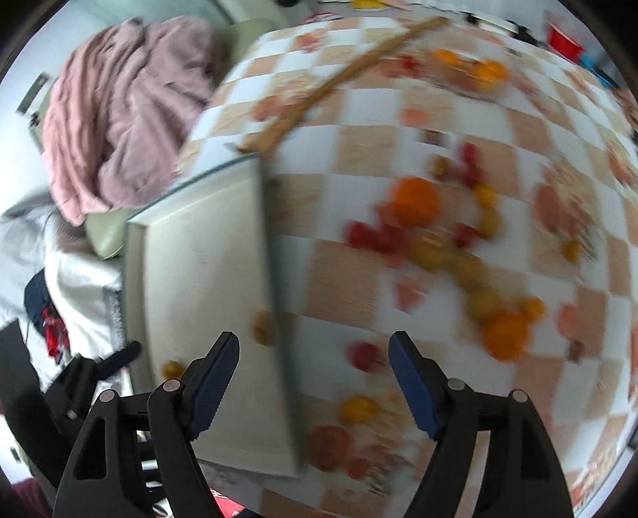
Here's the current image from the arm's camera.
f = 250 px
the surface at <349, 185> distance to camera (cm) ... 21.1
the surface at <304, 89> distance to camera (cm) ... 25.6
the surface at <473, 109> distance to camera (cm) ... 18.0
the surface at <221, 191> distance to camera (cm) ... 24.9
the surface at <343, 439> distance to camera (cm) ... 17.2
the surface at <418, 329> distance to camera (cm) ... 17.2
the surface at <389, 473> camera range (cm) ... 15.2
